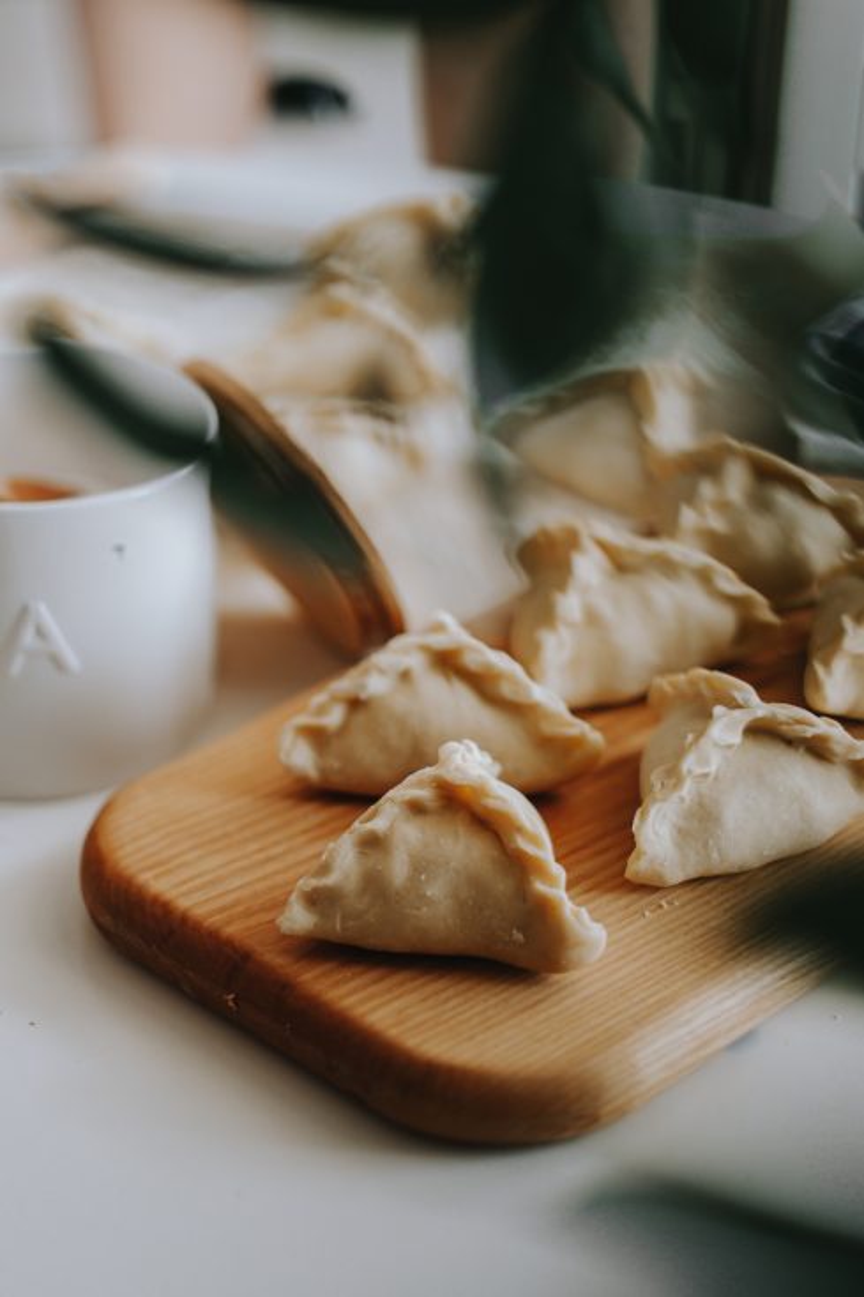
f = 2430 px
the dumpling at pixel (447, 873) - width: 7.4cm
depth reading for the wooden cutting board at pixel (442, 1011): 60.4cm
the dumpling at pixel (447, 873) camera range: 62.1cm
